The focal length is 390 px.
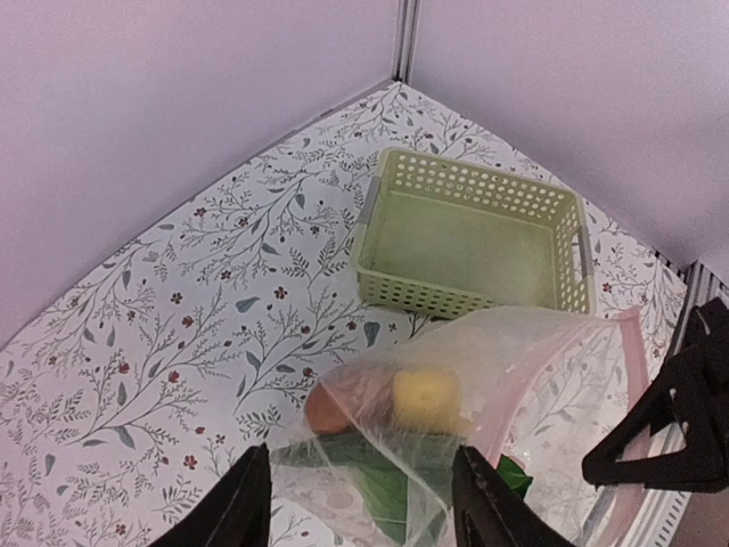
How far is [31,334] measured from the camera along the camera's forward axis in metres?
0.427

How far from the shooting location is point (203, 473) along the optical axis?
1.193 feet

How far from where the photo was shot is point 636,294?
0.506m

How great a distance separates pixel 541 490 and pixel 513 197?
39.7 cm

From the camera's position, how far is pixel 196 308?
0.469 metres

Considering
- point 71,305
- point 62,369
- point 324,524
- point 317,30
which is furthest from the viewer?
point 317,30

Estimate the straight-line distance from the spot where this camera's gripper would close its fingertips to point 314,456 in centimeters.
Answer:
32.6

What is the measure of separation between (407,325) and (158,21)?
486 mm

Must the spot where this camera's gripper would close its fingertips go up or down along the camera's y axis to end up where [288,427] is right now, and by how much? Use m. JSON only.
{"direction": "down", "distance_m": 0.124}

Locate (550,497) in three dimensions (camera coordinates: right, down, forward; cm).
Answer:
(21.9, 26.4, 35.8)

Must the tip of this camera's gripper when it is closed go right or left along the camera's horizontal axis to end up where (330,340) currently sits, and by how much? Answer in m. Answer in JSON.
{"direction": "left", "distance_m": 0.036}

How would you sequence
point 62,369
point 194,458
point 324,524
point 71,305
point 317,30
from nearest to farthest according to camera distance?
point 324,524
point 194,458
point 62,369
point 71,305
point 317,30

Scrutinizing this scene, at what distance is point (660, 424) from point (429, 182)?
1.470ft

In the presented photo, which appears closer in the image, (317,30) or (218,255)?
(218,255)

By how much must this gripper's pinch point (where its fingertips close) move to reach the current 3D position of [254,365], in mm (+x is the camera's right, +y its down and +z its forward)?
(-125, 61, 341)

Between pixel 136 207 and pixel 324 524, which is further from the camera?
pixel 136 207

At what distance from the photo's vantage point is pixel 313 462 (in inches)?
14.93

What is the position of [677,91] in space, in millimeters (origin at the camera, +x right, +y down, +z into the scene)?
(490, -274, 420)

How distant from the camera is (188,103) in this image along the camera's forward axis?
18.63 inches

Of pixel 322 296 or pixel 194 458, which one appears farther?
pixel 322 296

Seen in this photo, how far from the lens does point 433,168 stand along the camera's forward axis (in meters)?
0.528

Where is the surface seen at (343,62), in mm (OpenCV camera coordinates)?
(-32, -383, 653)

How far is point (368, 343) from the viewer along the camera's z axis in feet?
1.498

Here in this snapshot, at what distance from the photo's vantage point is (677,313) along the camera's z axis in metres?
0.490

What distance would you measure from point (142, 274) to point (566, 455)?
0.605 meters

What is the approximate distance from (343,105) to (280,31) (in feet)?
0.759

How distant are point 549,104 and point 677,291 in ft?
1.322
